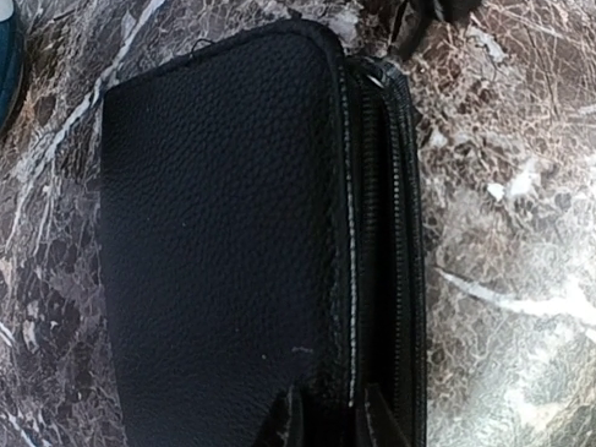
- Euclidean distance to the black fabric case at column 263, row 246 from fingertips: 4 centimetres
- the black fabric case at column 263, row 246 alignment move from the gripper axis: 2 centimetres to the left, 4 centimetres up
